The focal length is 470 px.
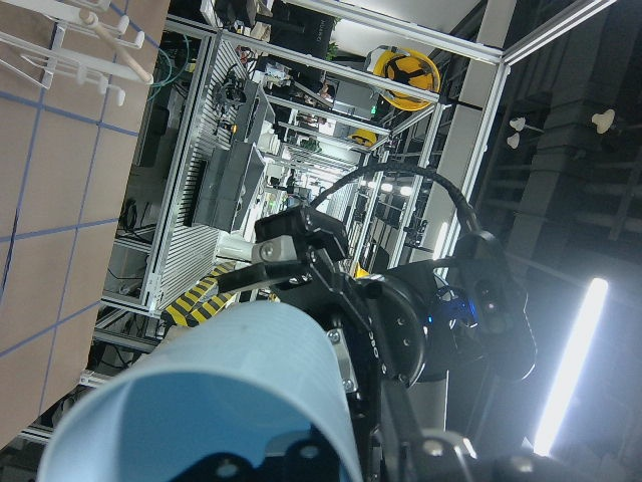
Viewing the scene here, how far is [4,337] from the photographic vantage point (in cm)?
89.7

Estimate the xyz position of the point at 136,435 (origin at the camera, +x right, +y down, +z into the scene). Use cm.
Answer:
(-6.3, 6.5, 15.7)

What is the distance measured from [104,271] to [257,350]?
4.315 ft

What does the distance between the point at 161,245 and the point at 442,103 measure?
1.277 m

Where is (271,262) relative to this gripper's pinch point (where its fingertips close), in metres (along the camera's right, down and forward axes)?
(-0.036, -0.049, 0.045)

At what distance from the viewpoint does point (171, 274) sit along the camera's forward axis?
2097 mm

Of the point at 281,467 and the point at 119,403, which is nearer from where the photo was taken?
the point at 281,467

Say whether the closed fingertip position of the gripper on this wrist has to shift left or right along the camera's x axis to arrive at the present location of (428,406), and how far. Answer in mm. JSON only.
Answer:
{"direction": "right", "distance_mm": 73}

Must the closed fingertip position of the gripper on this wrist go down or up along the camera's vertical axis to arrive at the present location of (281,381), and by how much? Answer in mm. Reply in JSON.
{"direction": "up", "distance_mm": 22}

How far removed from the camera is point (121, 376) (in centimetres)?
13.2

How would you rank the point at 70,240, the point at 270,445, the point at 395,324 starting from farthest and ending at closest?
1. the point at 70,240
2. the point at 395,324
3. the point at 270,445

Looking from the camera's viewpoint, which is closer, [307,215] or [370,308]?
[307,215]

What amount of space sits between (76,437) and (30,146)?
0.847 m

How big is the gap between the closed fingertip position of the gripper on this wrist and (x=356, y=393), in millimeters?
67

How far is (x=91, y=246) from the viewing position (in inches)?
46.45

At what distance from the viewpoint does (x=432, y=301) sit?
0.317 metres

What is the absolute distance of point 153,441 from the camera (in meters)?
0.161

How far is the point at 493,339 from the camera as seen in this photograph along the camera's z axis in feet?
0.891

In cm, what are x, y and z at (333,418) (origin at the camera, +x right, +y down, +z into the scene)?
(0.3, 4.9, 12.9)

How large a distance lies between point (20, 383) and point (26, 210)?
40.9 cm

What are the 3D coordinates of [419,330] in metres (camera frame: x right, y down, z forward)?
(0.054, 0.050, 0.263)

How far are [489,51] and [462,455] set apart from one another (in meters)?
1.338

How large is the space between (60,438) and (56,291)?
1.077m

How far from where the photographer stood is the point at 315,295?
228 millimetres

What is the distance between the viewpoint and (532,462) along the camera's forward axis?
10.3 cm

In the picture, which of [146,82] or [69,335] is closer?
[146,82]

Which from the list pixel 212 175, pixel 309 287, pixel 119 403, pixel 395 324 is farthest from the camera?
pixel 212 175
